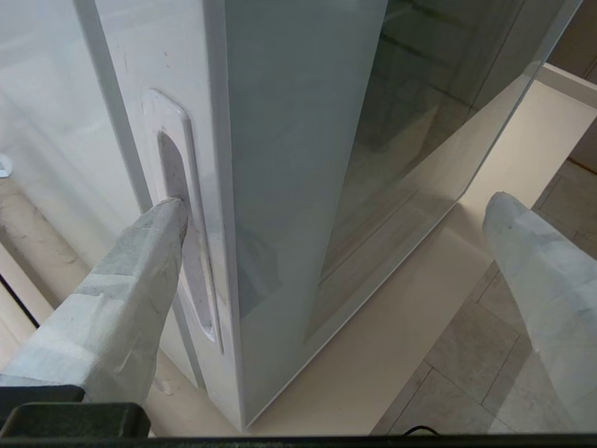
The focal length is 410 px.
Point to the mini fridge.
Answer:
[47, 125]

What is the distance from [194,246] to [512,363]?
1.52 meters

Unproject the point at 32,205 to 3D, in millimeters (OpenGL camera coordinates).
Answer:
(-303, 21, -461)

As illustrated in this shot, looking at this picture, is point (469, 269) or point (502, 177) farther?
point (502, 177)

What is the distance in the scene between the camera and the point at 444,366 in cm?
132.4

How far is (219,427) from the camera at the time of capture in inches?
13.19

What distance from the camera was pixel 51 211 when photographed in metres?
0.37

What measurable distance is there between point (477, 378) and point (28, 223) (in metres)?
1.34

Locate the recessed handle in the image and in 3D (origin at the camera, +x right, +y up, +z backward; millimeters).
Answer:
[178,186], at (-38, 12, -128)

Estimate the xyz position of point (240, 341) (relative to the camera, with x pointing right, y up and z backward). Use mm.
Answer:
(-27, -55, -188)

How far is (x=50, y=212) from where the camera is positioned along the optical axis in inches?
15.21

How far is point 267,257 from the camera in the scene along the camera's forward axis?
0.16 m

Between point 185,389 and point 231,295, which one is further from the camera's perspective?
point 185,389

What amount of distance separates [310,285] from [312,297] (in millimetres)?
22

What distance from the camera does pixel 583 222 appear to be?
1794 millimetres

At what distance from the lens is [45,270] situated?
1.356 feet

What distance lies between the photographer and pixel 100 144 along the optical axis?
0.513 ft

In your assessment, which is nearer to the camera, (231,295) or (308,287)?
(231,295)

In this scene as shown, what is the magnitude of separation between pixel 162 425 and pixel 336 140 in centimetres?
29.8
